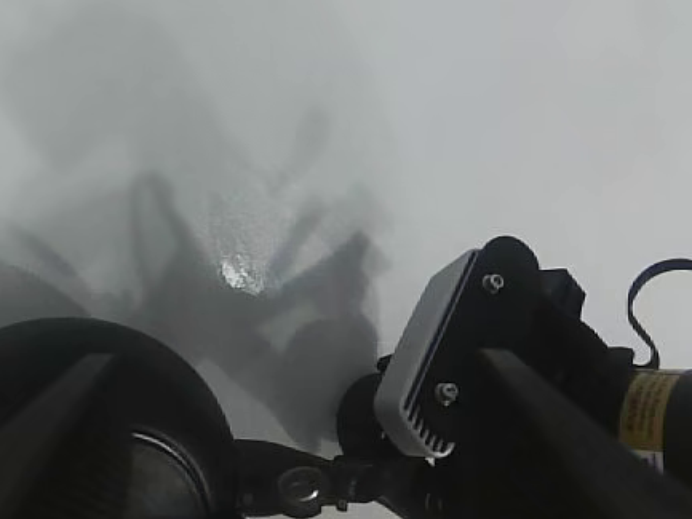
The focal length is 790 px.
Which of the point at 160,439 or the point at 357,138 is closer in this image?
the point at 160,439

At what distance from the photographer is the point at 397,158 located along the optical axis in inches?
17.10

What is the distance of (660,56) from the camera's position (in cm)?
58.0

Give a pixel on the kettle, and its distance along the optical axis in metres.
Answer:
(165,395), 0.272 metres

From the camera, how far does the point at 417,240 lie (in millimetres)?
443

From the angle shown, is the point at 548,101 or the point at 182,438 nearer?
the point at 182,438

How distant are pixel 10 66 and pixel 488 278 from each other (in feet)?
0.683

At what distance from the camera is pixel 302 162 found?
1.305 feet

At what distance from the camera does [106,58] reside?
336 millimetres

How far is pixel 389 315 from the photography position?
1.411 feet

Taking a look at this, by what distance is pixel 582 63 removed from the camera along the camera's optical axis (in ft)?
1.737

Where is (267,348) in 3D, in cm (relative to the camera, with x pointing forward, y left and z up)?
(38.5, 3.8, -4.3)

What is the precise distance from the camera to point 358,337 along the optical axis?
0.418 m

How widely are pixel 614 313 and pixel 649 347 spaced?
3.9cm

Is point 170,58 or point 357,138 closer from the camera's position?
point 170,58

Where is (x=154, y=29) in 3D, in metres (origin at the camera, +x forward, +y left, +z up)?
(0.350, 0.087, 0.105)

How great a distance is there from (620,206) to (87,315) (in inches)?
14.55

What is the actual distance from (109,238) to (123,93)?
65mm
